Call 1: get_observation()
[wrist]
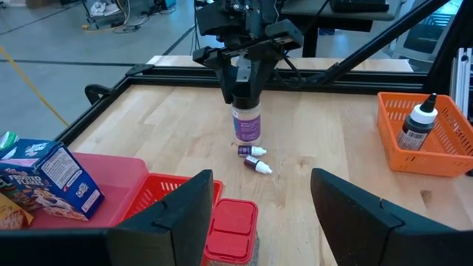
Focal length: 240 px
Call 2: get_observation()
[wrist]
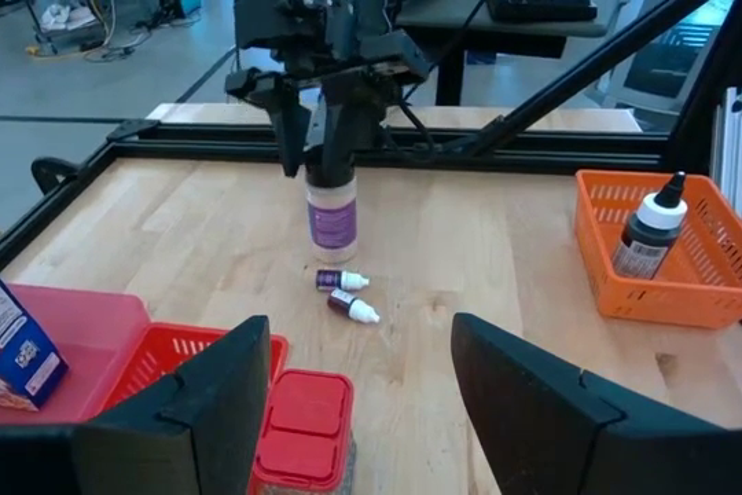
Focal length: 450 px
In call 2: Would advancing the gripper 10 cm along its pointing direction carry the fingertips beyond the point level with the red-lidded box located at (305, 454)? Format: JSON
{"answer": true}

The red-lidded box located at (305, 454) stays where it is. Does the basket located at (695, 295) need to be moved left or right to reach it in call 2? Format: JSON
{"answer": "left"}

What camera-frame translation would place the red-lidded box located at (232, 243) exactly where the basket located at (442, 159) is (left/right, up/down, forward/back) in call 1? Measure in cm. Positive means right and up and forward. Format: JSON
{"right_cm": 28.7, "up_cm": 7.1, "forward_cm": 9.6}

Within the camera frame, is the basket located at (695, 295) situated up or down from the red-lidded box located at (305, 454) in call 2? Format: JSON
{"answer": "up"}

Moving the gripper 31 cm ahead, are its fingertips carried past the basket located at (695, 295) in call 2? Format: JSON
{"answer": true}

